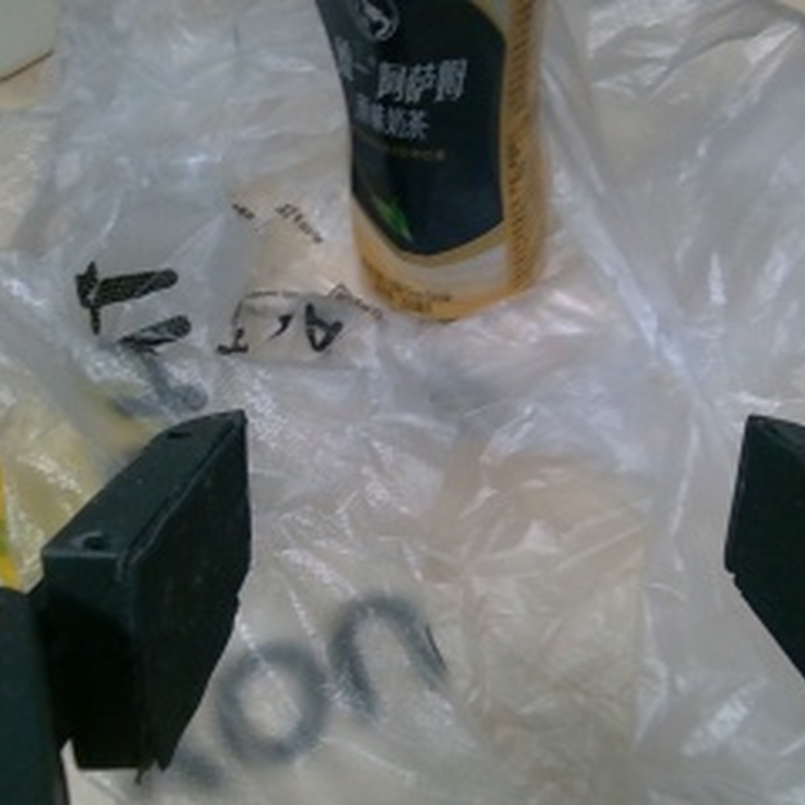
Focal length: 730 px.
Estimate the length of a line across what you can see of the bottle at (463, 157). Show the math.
True span ≈ 4.9 cm
Endpoints: (353, 159), (541, 156)
Span in the image = √((541 − 353)² + (159 − 156)²) = 188 px
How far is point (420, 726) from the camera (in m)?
0.164
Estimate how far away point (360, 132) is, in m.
0.183
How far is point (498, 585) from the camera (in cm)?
17.9
